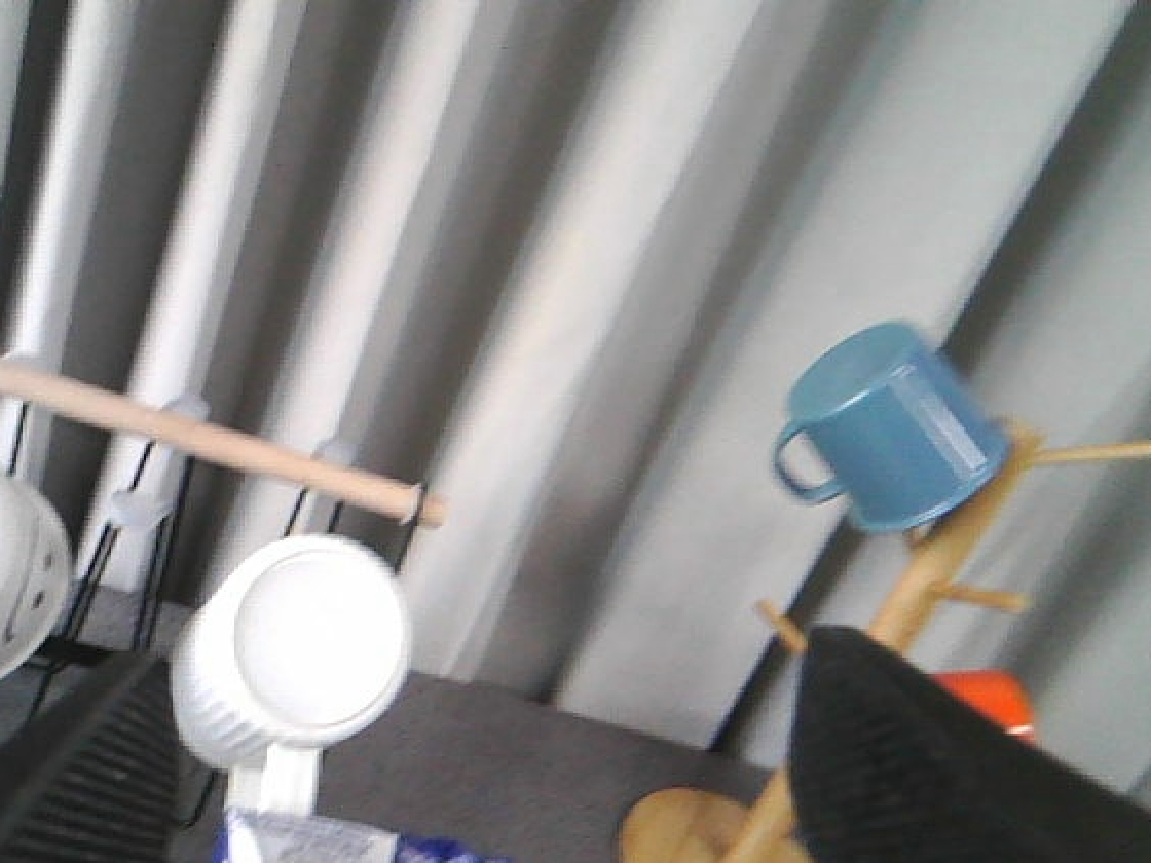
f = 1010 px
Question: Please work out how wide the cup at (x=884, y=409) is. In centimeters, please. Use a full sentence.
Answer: For the cup at (x=884, y=409), the width is 9.5 cm.

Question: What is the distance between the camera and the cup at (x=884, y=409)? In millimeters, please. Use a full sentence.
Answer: From the lens, the cup at (x=884, y=409) is about 432 mm away.

